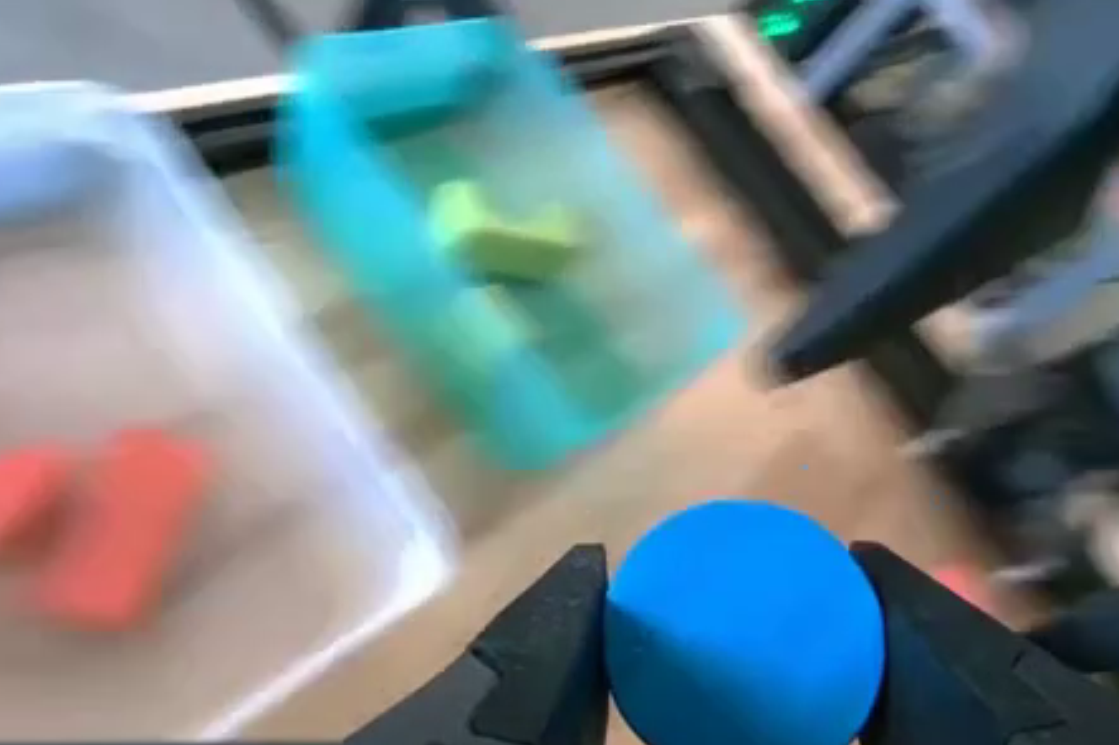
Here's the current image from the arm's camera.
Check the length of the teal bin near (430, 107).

It's 20.1 cm long.

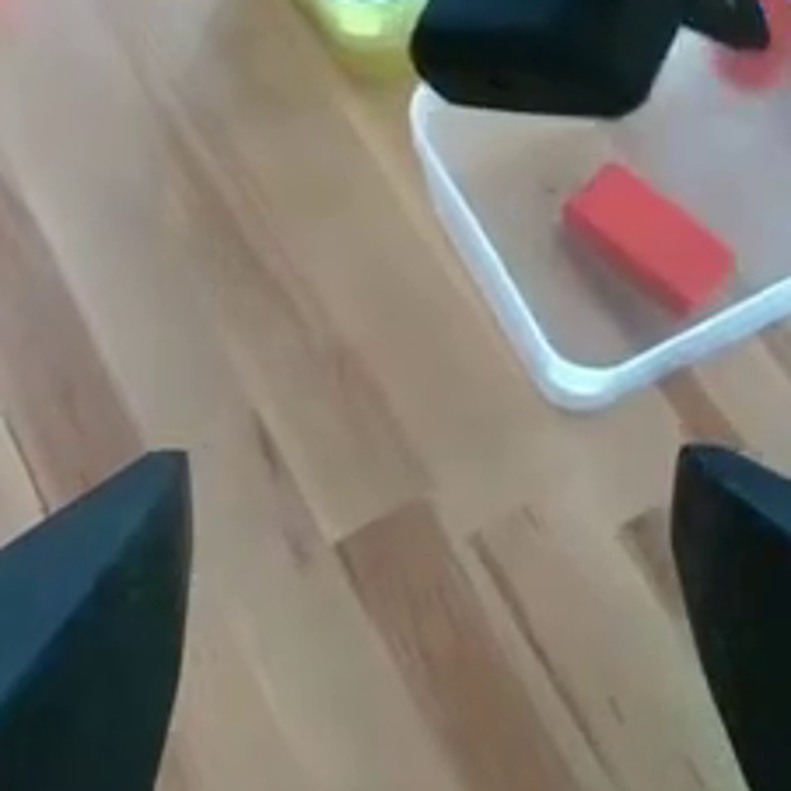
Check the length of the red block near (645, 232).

It's 6.3 cm long.

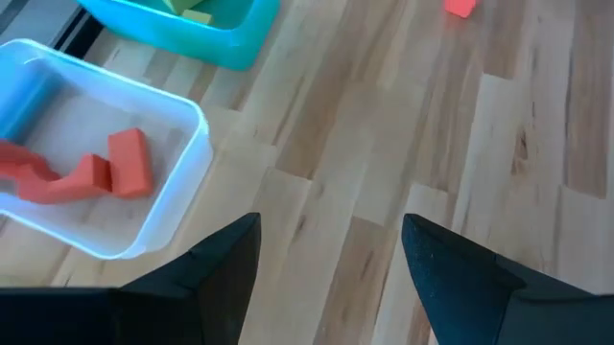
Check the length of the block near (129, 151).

It's 6.2 cm long.

